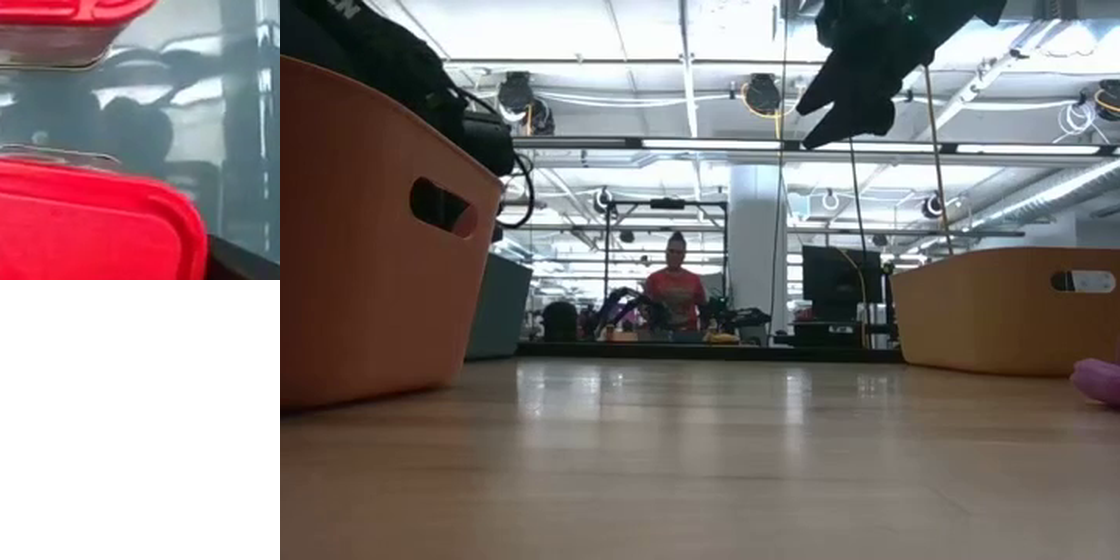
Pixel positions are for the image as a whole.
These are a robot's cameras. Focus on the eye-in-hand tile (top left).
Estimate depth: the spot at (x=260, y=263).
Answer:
3.7 in
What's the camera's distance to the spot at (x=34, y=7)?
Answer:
3.6 in
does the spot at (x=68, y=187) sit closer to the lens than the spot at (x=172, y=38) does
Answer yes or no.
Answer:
Yes
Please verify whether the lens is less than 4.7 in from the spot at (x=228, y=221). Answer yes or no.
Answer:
No
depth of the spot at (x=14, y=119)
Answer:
6.7 in
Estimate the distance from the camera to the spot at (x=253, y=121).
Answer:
7.3 in
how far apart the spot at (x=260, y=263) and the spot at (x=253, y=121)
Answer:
3.7 in
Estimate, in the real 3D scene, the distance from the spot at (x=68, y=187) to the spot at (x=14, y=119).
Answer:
3.5 in
